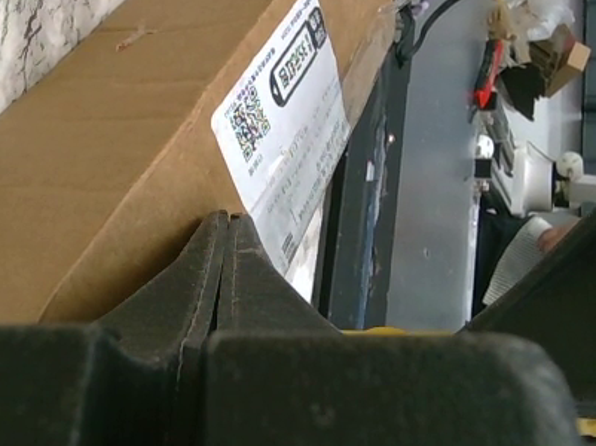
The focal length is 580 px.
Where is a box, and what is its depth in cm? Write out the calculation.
Position in the image: (561, 57)
Endpoints: (539, 70), (581, 45)
Size in the image = sqrt((581 - 539)**2 + (70 - 45)**2) = 49 px
True size ~ 15.0 cm
Depth = focal length * true size / size in the image = 580 * 15.0 / 49 = 177.6 cm
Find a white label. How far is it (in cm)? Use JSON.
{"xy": [280, 125], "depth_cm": 17.5}
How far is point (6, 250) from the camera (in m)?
0.119
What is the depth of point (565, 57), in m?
1.826
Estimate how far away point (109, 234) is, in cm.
11.7
